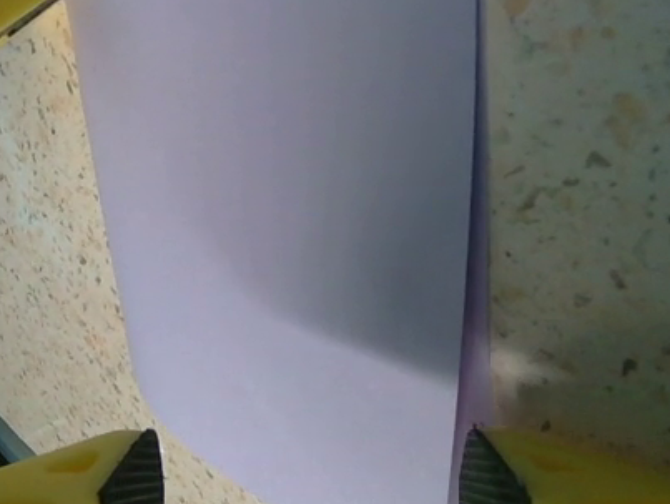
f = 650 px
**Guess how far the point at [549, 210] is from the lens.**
approx. 7.8 centimetres

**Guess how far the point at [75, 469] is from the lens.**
approx. 7.7 centimetres

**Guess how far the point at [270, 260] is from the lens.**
approx. 12.0 centimetres

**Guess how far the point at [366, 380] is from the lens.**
approx. 11.4 centimetres

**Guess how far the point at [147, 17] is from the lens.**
approx. 11.7 centimetres

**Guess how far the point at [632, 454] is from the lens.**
approx. 8.4 centimetres

